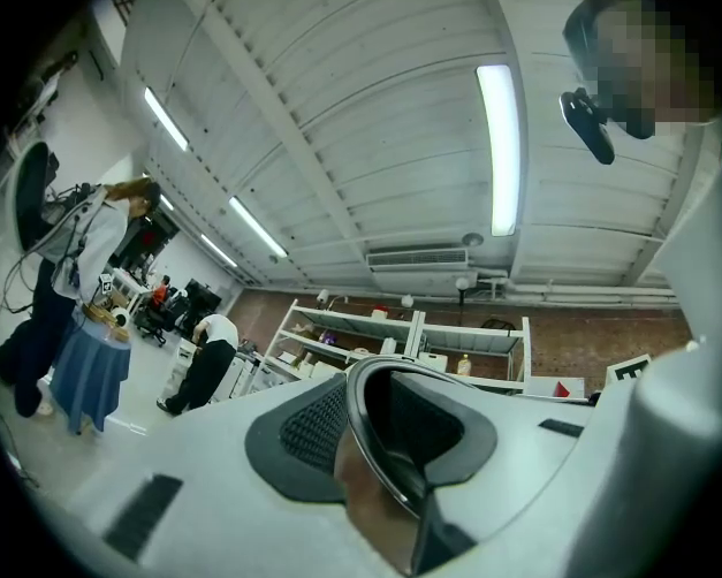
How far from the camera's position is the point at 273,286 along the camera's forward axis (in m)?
4.667

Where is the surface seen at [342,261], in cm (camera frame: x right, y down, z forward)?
(-32.2, -47.4, 301.2)

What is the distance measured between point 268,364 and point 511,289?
3.369 meters

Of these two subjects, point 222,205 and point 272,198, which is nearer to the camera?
point 272,198

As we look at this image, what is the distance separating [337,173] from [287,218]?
4.065ft

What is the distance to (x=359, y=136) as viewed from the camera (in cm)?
125.9

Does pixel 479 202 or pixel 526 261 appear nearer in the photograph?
pixel 479 202

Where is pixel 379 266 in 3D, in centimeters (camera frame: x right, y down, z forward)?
(24.0, -29.3, 223.9)

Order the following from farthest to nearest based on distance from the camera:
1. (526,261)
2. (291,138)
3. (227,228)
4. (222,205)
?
(227,228) → (222,205) → (526,261) → (291,138)

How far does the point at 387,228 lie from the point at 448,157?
1.062m

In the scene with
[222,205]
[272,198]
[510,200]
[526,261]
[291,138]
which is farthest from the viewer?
[222,205]

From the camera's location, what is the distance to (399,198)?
1674 millimetres

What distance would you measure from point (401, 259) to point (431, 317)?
0.886 metres

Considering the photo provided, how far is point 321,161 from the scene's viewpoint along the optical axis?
157.8cm

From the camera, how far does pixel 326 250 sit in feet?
9.474

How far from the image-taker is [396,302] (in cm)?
261.7

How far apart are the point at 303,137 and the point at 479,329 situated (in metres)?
2.447

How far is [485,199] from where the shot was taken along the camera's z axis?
1305 mm

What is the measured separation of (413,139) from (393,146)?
19.1 cm

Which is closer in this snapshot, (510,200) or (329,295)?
(510,200)

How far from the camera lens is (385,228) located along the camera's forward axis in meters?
2.080

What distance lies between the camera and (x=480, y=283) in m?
1.956

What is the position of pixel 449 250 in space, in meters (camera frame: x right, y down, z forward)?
(0.946, -0.414, 1.715)
